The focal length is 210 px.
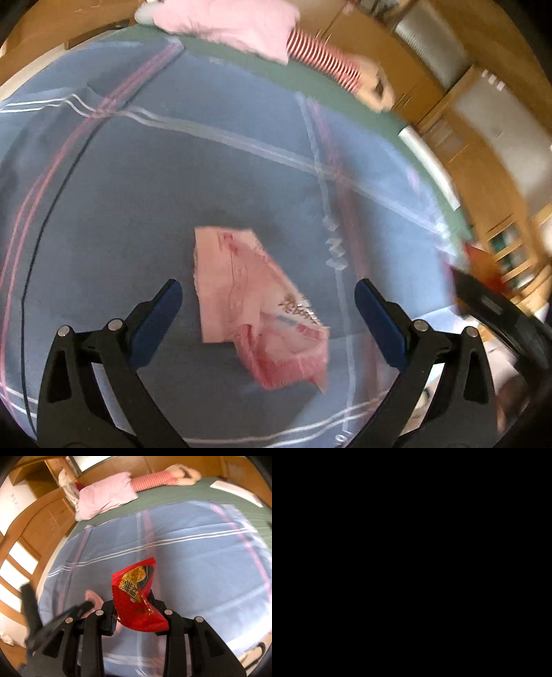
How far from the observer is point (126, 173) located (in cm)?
16.0

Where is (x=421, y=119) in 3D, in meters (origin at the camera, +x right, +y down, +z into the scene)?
(1.270, -0.848, 1.243)

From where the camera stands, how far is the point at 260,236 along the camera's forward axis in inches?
7.61

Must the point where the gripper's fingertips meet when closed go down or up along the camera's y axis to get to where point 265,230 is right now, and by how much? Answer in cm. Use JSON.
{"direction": "up", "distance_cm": 2.7}

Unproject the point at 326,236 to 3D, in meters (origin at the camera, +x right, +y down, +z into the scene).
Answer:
(0.067, 0.017, 0.232)

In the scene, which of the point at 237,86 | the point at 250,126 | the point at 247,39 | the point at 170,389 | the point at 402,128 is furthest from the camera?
the point at 402,128

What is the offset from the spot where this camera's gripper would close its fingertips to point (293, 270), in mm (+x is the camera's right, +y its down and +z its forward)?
(24, 11, 60)

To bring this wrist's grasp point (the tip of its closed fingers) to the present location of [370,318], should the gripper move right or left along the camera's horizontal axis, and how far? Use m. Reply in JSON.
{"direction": "right", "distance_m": 0.050}

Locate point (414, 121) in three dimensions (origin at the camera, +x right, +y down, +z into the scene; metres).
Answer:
(1.197, -0.821, 1.281)

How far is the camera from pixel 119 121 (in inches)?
7.11

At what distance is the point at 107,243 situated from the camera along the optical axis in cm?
12.7

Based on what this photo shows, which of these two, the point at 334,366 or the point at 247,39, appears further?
the point at 247,39

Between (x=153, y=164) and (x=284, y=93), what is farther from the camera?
(x=284, y=93)

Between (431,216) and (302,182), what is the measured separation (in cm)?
44.8

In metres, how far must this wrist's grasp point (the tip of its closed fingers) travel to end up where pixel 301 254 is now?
0.081

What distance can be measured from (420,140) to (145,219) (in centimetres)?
171.7

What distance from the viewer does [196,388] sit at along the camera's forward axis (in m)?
0.106

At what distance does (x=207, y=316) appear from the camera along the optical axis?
0.432 feet

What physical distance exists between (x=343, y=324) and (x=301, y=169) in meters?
0.197

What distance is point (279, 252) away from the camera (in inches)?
7.64

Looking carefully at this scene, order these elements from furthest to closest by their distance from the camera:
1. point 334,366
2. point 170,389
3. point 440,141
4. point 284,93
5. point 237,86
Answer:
1. point 440,141
2. point 284,93
3. point 237,86
4. point 334,366
5. point 170,389

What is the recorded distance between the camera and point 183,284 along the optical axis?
0.142 m

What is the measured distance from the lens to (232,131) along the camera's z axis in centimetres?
25.3

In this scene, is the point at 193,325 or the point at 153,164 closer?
the point at 193,325

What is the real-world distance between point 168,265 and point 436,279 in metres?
0.464

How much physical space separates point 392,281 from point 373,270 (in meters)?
0.045

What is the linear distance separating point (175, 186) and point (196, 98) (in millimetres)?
171
